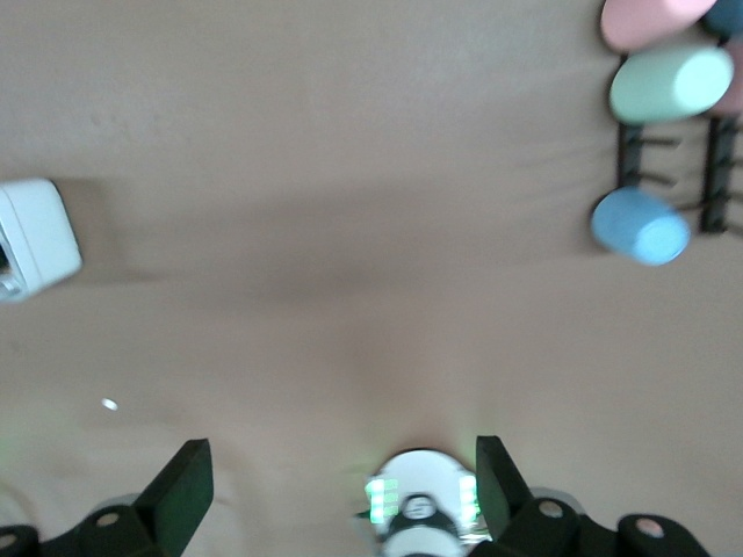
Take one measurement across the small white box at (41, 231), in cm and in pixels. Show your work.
Actual span: about 15.4 cm
Edges: (41, 179), (41, 289)
Span in the image = 289 - 179 = 110 px
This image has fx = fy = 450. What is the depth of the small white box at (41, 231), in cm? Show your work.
Distance from the camera = focal length * actual span / span in the image = 450 * 15.4 / 110 = 63.0 cm
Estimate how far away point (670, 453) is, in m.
0.719
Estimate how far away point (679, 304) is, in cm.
63.0
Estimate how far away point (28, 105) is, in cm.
61.1
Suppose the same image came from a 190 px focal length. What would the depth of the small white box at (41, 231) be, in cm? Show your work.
Distance from the camera = focal length * actual span / span in the image = 190 * 15.4 / 110 = 26.6 cm
